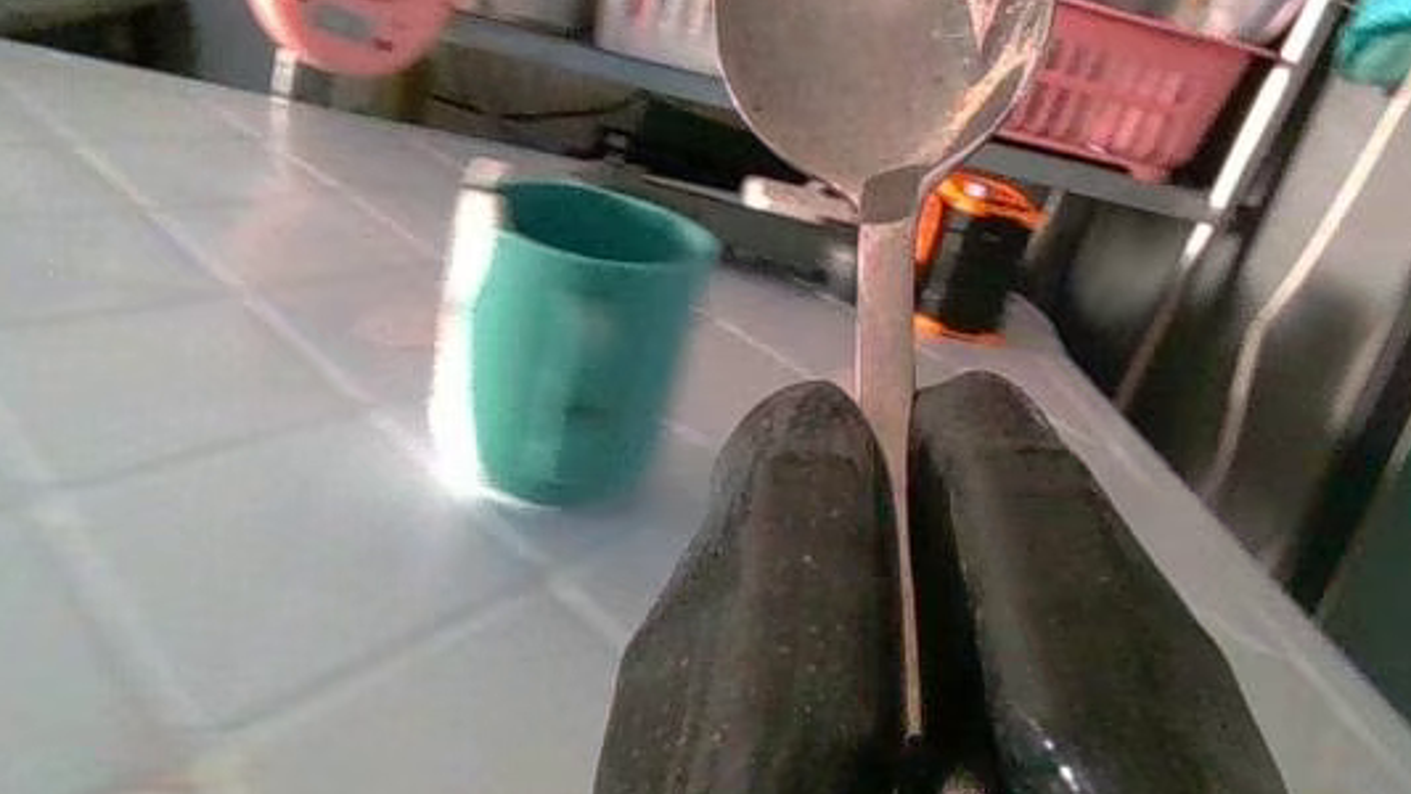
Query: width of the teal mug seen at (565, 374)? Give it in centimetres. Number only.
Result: 7.8
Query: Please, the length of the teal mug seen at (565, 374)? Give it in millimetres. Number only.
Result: 115
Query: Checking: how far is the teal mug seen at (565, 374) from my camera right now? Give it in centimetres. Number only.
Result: 32.3
